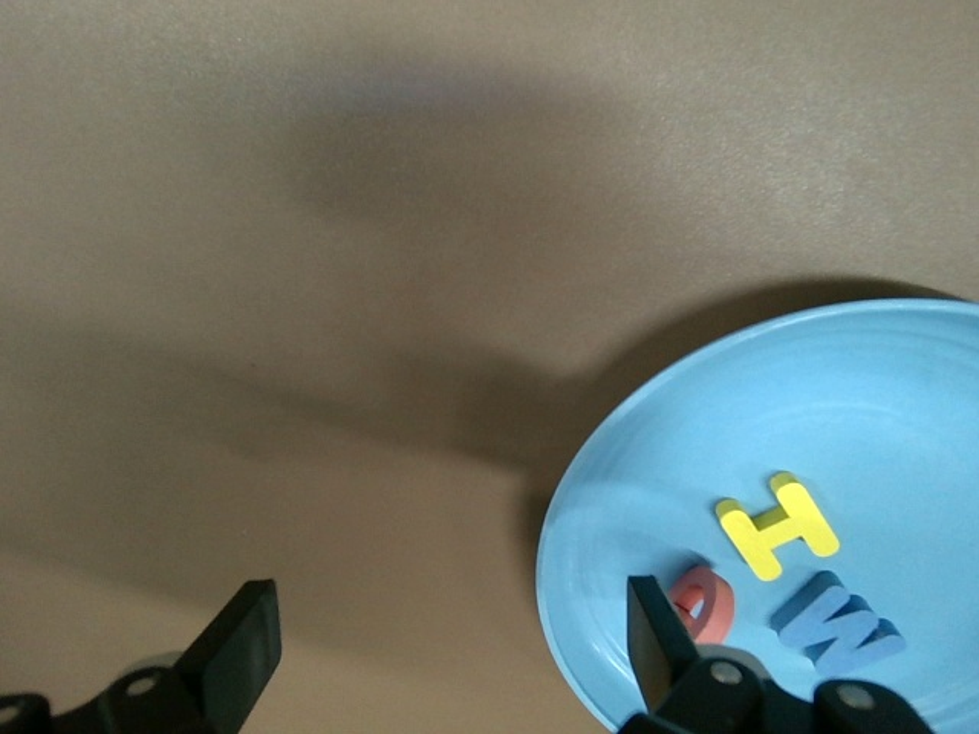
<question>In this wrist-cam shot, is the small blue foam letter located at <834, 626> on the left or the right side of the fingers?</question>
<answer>right</answer>
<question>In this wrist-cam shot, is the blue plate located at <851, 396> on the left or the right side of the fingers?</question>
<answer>right</answer>
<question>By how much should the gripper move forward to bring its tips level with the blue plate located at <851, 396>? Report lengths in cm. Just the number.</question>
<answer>2.5</answer>
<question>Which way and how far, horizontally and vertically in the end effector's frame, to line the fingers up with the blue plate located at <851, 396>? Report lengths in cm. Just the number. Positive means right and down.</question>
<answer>(12.3, -4.8)</answer>
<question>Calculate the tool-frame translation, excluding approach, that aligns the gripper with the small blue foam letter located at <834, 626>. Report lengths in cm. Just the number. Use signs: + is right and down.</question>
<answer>(13.2, 3.6)</answer>
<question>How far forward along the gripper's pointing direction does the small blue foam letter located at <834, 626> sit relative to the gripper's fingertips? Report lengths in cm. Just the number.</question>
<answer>3.9</answer>
